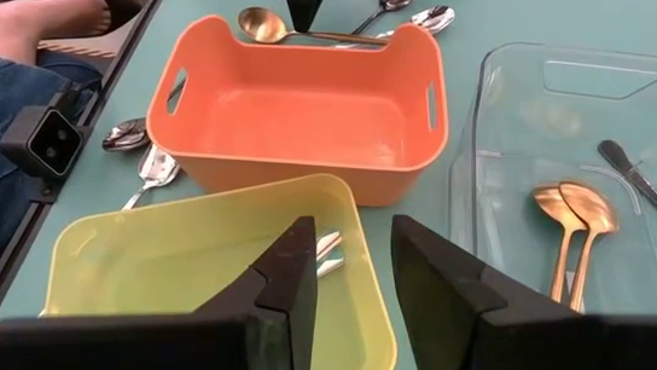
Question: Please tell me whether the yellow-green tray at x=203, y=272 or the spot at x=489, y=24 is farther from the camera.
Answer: the spot at x=489, y=24

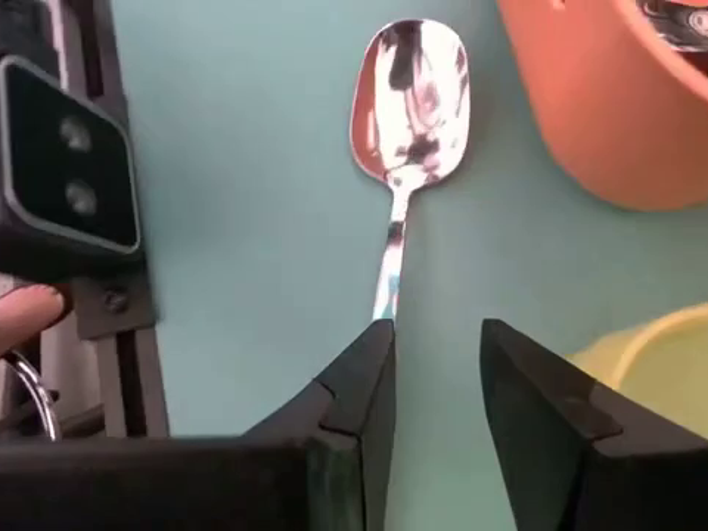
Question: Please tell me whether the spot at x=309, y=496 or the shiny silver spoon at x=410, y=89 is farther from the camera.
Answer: the shiny silver spoon at x=410, y=89

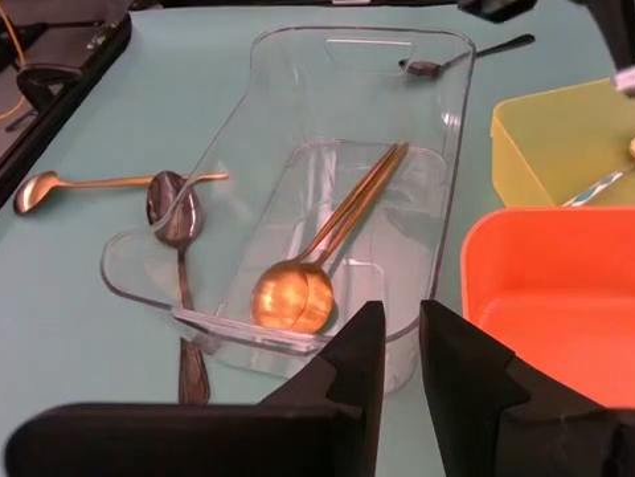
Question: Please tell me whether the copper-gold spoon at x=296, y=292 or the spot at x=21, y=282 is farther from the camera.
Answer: the spot at x=21, y=282

